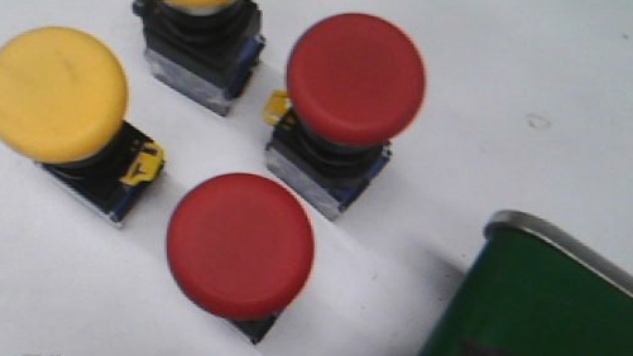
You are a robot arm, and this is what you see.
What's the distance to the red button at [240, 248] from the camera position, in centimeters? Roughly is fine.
16 centimeters
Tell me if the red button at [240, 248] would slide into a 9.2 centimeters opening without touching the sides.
Yes
